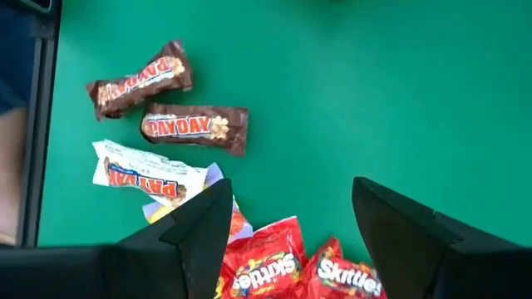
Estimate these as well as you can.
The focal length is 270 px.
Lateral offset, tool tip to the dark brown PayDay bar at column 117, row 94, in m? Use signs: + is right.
-0.132
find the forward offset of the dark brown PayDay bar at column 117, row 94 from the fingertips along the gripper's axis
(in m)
0.126
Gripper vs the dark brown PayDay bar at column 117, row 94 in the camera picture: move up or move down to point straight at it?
up
